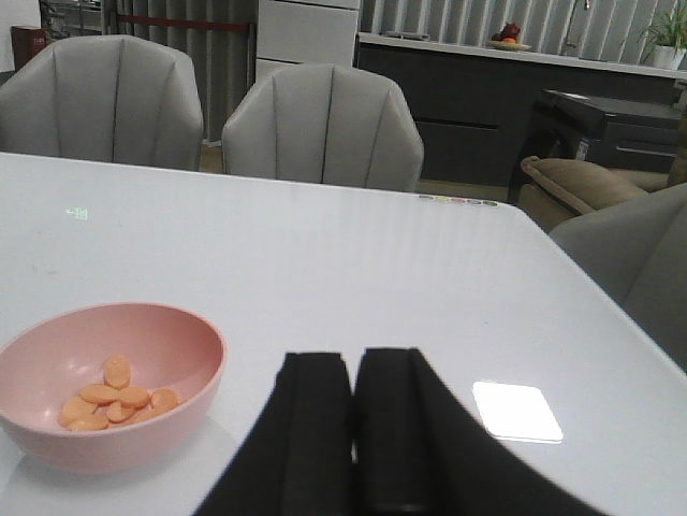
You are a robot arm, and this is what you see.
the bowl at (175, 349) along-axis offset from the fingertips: 243 mm
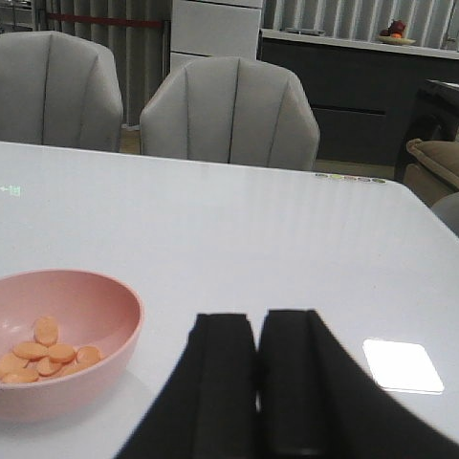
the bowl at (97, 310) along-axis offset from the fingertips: 243 mm
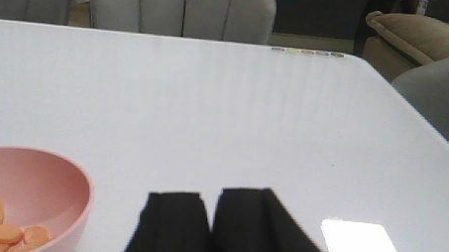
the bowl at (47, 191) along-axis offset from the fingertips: 241 mm
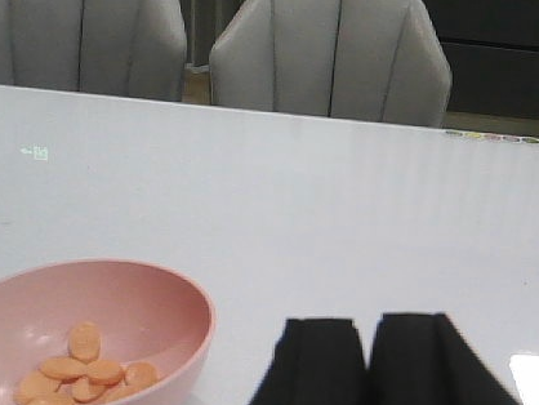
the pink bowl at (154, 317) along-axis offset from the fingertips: 243 mm
